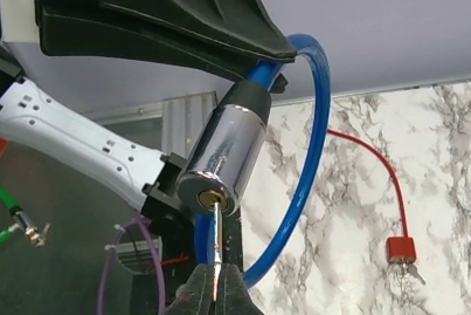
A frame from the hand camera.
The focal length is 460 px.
Q: Any idea how wide the cylinder at (220,164) is?
A) 2.3 centimeters B) 1.2 centimeters
A: A
Q: From where this photo was taken, how far away is the cylinder at (220,164)?
A) 3.5 centimeters B) 16.4 centimeters C) 7.6 centimeters
A: B
